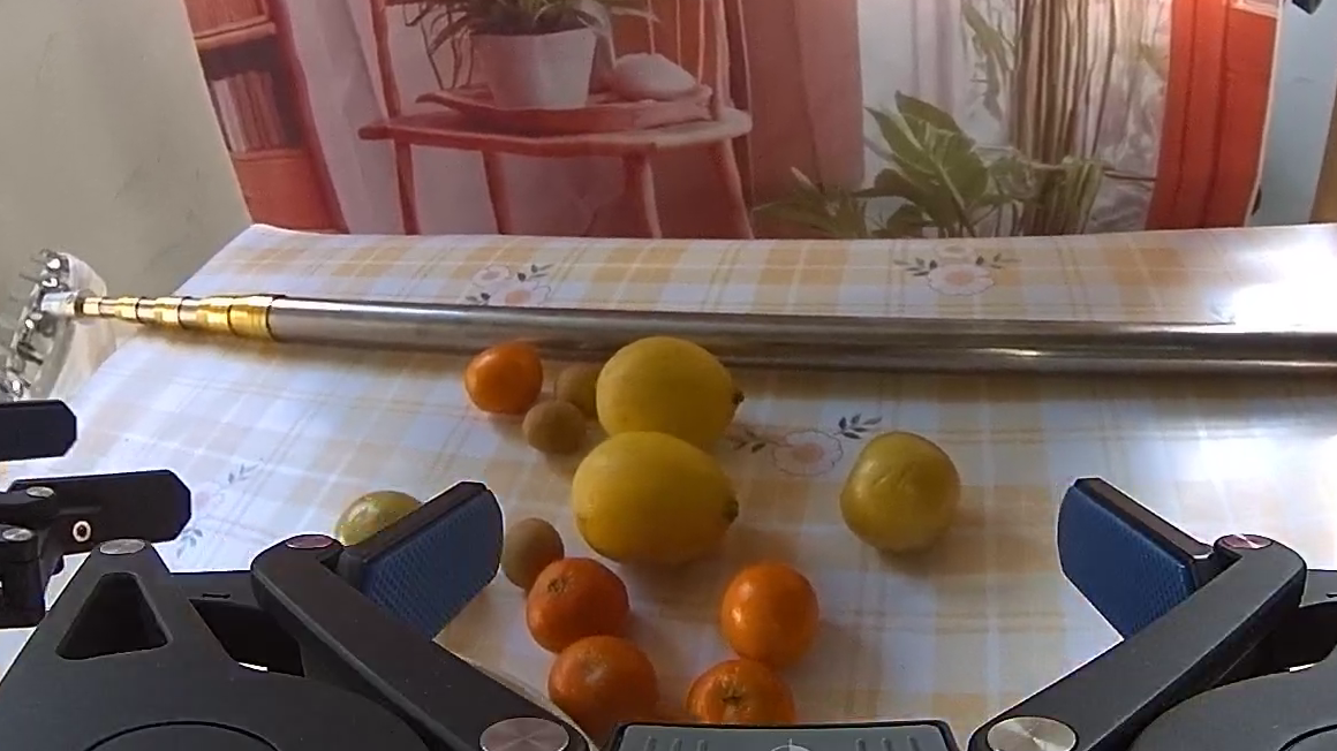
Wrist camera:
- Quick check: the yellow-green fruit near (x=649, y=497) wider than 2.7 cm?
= yes
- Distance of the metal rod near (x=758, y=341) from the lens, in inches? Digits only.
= 17.0
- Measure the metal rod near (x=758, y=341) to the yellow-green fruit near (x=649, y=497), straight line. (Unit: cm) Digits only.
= 13.3
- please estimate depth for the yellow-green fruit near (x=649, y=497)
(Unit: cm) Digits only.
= 31.5
